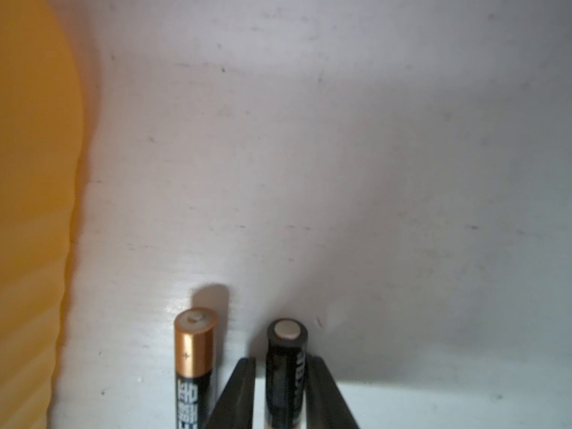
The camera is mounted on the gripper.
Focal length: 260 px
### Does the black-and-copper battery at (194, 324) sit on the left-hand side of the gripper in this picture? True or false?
True

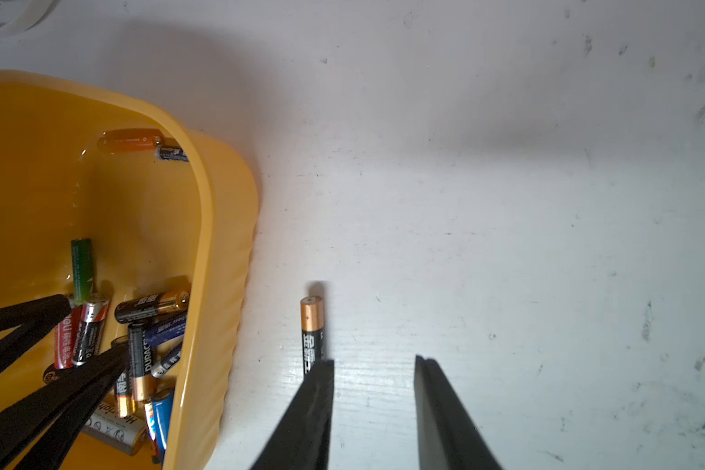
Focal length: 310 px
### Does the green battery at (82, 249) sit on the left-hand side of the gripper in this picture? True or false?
True

